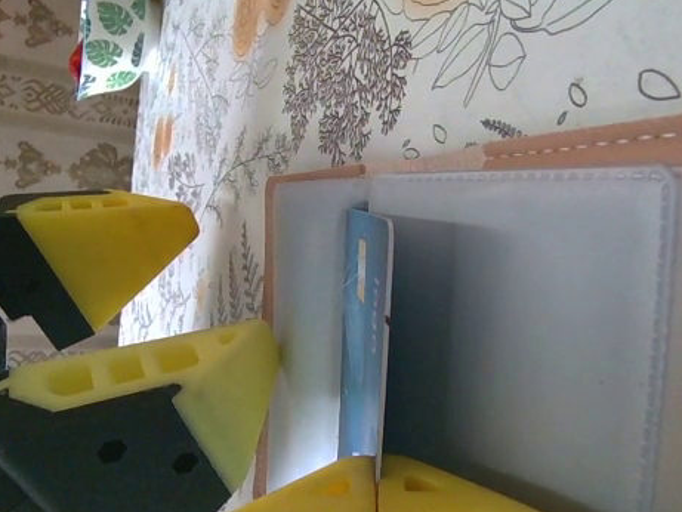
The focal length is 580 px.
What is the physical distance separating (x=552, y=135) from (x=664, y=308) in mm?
32

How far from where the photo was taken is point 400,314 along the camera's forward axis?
0.121m

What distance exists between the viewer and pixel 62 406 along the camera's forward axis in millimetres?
122

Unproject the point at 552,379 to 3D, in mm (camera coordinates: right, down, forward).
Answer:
(31, 18, 84)

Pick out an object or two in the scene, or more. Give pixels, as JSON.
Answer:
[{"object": "credit card", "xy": [367, 341]}]

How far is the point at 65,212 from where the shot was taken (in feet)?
0.722

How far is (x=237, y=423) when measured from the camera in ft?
0.466

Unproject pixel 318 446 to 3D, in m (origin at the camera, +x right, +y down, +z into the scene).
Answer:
(-0.006, 0.049, 0.149)

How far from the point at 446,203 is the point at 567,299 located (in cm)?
3.3

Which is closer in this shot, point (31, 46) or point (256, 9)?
point (256, 9)

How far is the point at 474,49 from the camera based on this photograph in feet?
0.352

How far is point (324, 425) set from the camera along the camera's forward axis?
14.7 centimetres

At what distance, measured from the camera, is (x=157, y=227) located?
0.235 m

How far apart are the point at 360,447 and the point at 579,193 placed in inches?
2.33

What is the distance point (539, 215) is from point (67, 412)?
0.101 meters

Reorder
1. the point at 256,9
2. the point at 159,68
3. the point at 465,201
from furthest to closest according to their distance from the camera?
the point at 159,68
the point at 256,9
the point at 465,201

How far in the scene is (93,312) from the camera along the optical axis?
0.238 metres

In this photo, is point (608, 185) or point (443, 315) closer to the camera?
point (608, 185)
